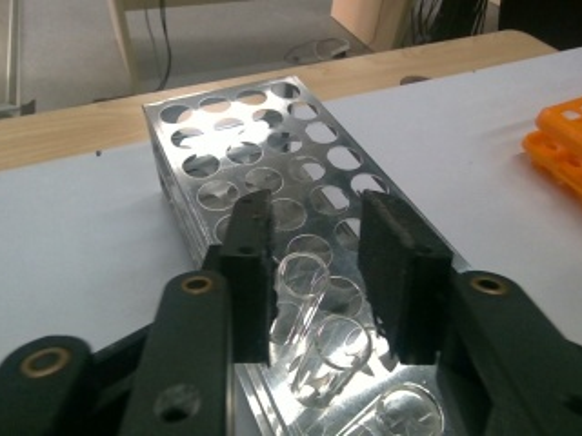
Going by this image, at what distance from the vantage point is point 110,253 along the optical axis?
0.24 m

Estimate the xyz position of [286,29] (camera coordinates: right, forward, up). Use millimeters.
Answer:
(-25, 2031, 971)

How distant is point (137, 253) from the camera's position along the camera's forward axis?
0.808 ft

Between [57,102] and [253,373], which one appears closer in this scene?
[253,373]

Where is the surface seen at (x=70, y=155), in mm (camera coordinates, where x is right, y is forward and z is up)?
(-188, 328, 53)

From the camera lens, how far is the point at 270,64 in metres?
1.77

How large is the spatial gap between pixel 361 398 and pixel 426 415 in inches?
0.84

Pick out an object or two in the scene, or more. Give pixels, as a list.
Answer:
- clear glass tube (302, 295)

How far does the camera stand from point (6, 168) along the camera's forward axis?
1.023ft

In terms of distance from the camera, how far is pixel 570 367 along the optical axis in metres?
0.06

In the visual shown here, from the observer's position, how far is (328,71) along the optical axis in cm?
46.0

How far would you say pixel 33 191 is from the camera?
0.27 m

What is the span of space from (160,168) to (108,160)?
85 mm

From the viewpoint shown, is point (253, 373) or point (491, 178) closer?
point (253, 373)

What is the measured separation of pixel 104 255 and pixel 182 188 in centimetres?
9.4

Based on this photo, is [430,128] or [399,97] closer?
[430,128]

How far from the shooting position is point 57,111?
0.37 m

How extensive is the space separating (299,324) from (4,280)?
0.19 meters
